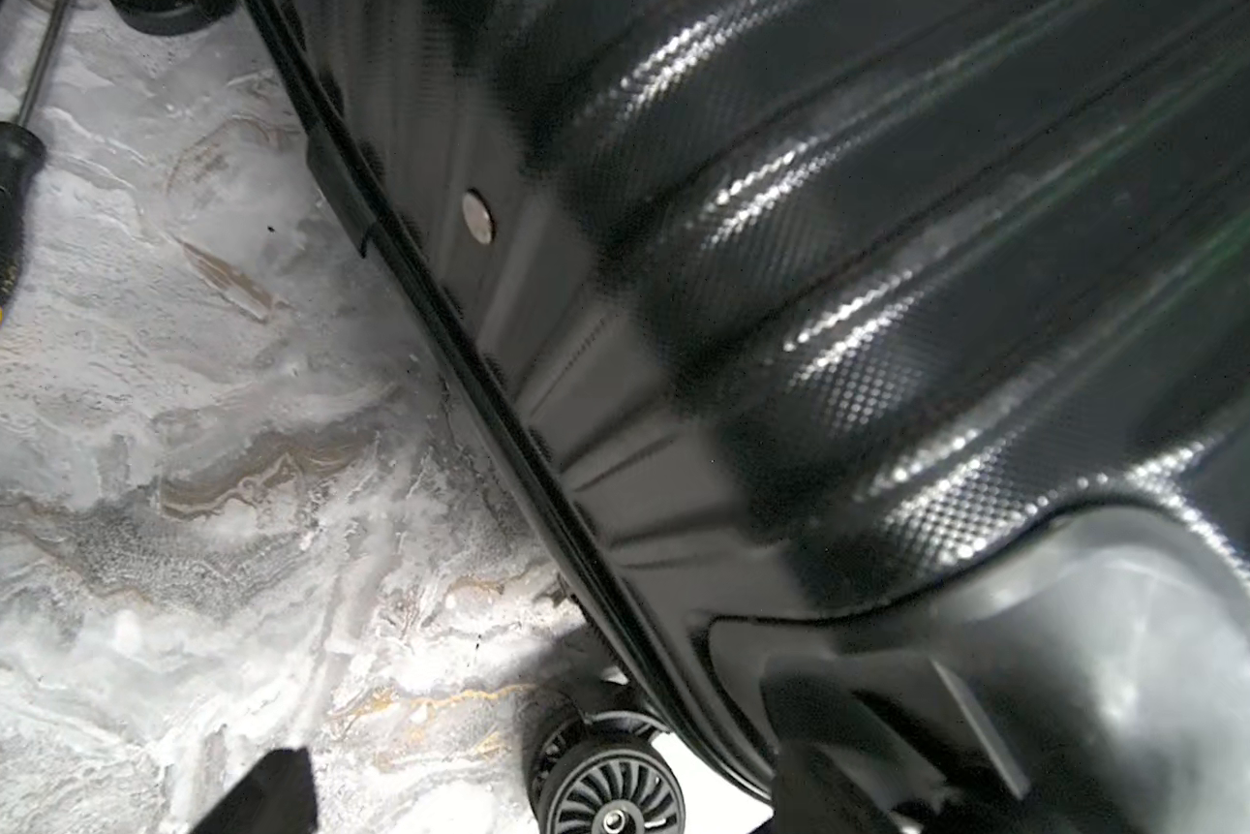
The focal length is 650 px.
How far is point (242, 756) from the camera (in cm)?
24.9
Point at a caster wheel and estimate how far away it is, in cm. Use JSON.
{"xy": [609, 805], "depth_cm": 23.9}
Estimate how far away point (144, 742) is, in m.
0.244
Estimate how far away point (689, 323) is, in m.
0.083
